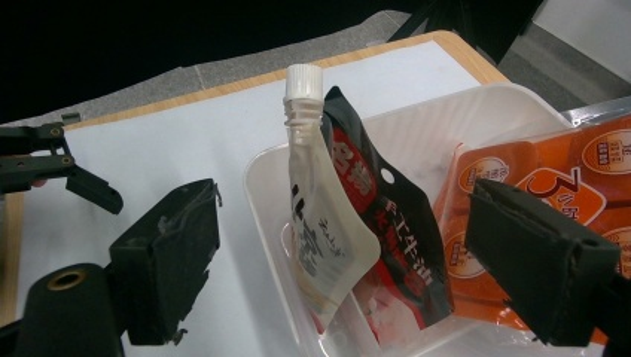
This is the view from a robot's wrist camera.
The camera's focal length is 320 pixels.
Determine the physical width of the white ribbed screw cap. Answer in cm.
1.5

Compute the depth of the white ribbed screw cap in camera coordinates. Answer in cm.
13.7

